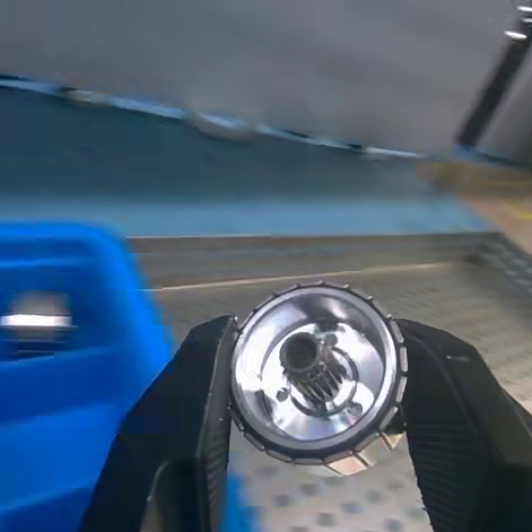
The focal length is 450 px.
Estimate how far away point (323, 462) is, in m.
0.08
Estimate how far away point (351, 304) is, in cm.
9.7
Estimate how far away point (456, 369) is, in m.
0.07
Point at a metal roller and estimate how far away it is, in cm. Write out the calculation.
Pixel: (315, 376)
Edges: (295, 462), (339, 286)
Apparent size = sqrt((339 - 295)^2 + (462 - 286)^2) = 181 px
True size ≈ 3.8 cm
Distance from the camera = focal length * true size / apparent size = 450 * 3.8 / 181 = 9.4 cm
